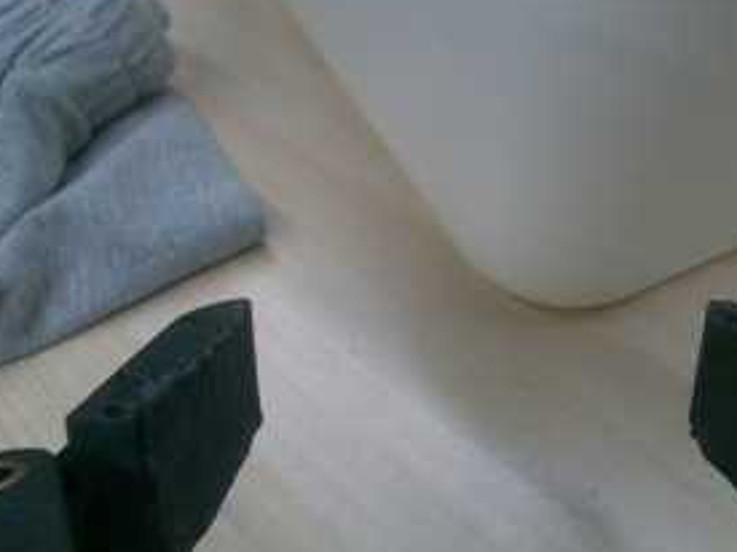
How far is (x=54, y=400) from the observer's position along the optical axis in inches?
5.87

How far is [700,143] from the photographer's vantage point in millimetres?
108

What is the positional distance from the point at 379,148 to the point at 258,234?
5.7 cm

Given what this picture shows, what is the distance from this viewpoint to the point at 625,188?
0.12m

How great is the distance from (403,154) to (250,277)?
59 millimetres

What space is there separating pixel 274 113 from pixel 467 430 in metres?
0.14

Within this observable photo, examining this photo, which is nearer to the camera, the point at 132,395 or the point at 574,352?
the point at 132,395

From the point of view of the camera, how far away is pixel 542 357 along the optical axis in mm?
148

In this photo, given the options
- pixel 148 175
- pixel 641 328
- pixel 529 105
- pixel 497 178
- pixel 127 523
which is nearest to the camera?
pixel 127 523

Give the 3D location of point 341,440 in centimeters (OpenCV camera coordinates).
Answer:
(-0.6, 3.9, 13.7)

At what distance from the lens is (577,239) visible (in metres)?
0.13

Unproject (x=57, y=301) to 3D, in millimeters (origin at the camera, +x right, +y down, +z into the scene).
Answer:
(-80, 7, 157)

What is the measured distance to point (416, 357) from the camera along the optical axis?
150 millimetres

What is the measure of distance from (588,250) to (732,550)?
72 mm

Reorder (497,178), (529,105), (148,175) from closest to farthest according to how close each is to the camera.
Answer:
(529,105) → (497,178) → (148,175)

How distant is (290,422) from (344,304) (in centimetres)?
3.6

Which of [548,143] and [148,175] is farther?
[148,175]

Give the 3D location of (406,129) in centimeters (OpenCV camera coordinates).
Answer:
(1.1, -4.2, 16.9)

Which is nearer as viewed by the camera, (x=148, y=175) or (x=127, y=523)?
(x=127, y=523)

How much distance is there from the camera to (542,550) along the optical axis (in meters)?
0.12

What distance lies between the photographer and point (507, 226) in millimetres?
138

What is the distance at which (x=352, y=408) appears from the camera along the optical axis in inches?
5.60

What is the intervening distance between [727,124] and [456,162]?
6.0 centimetres
